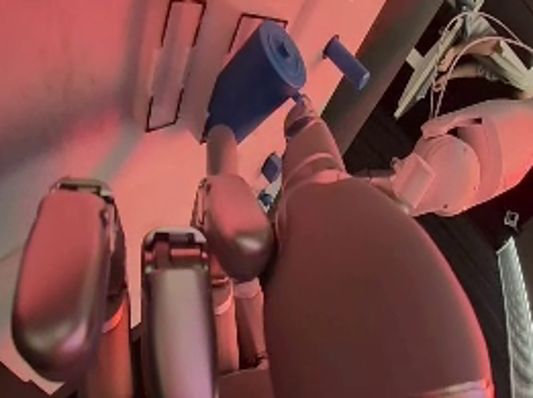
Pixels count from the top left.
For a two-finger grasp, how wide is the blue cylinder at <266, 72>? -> Best guess: 2.9 cm.
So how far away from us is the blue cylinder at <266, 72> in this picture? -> That's 11.8 cm.
